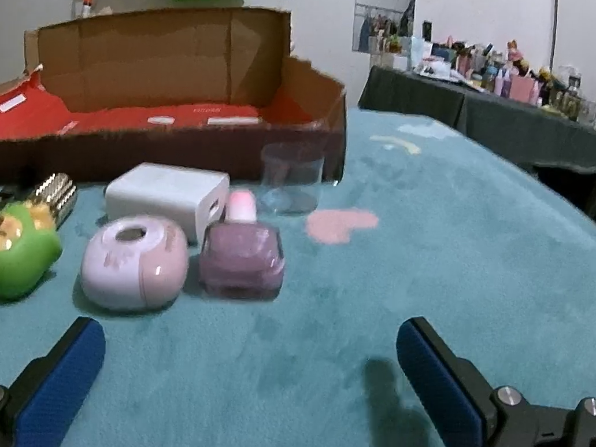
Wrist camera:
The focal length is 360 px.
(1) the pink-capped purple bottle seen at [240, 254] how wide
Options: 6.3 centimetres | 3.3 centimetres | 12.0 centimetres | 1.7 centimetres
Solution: 3.3 centimetres
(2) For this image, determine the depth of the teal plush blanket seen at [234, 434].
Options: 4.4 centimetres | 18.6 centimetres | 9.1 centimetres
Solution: 9.1 centimetres
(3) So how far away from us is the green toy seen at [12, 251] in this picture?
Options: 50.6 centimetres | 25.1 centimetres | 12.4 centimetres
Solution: 12.4 centimetres
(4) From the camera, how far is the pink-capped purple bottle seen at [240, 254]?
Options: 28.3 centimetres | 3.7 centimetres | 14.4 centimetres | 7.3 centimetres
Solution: 14.4 centimetres
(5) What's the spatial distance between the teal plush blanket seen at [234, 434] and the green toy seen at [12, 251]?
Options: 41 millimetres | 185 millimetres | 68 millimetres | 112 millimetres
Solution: 112 millimetres
